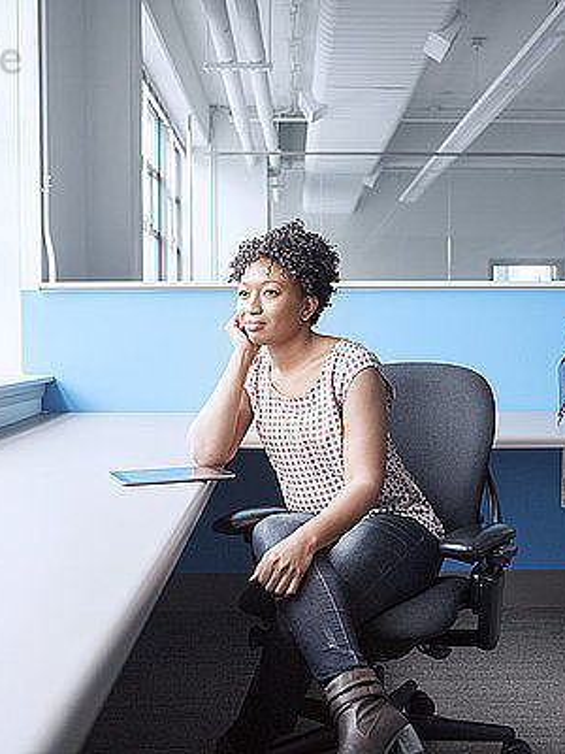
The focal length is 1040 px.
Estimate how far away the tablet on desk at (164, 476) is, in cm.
189.8
